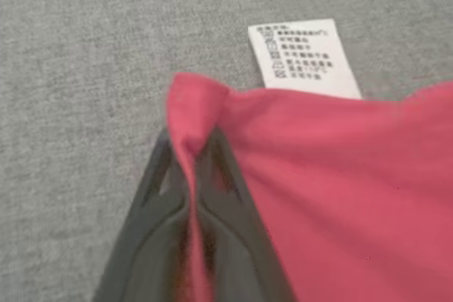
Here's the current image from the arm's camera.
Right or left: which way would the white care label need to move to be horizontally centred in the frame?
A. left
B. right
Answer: A
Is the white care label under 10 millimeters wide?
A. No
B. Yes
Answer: A
